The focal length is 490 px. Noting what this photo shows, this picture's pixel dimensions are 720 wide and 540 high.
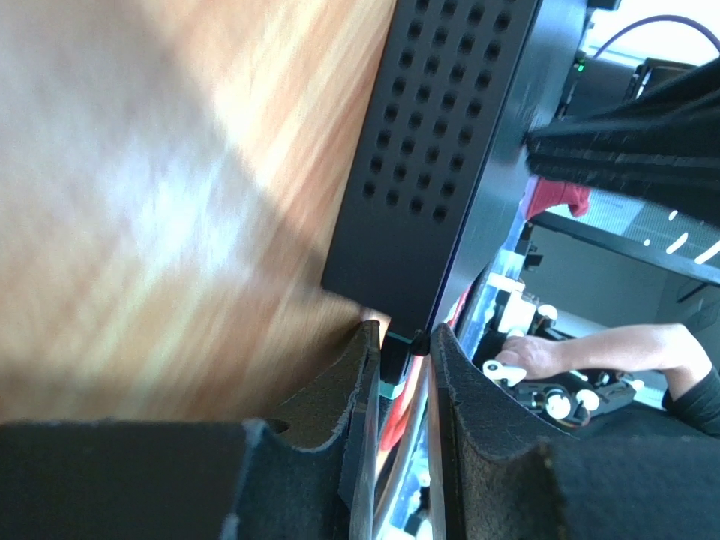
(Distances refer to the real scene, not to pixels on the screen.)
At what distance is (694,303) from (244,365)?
510.5cm

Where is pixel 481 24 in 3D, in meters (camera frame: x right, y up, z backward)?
(0.021, 0.042, -0.082)

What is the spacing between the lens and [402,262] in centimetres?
9.5

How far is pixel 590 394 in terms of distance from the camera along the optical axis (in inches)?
36.70

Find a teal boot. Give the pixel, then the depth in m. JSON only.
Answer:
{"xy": [395, 362], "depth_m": 0.126}

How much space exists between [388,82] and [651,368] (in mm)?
1071

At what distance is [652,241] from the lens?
13.802 ft

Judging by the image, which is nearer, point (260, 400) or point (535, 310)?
point (260, 400)

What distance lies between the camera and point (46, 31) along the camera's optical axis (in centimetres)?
3.8

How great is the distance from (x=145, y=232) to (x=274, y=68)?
26 mm

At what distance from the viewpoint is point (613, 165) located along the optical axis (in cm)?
12.5

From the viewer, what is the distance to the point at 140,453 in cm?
3.3

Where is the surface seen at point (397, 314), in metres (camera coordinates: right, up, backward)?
(0.008, -0.009, -0.098)

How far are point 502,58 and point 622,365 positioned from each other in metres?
1.031

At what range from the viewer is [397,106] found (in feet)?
0.296

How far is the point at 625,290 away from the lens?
14.327 feet

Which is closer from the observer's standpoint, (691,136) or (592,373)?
(691,136)

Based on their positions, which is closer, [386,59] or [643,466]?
[643,466]
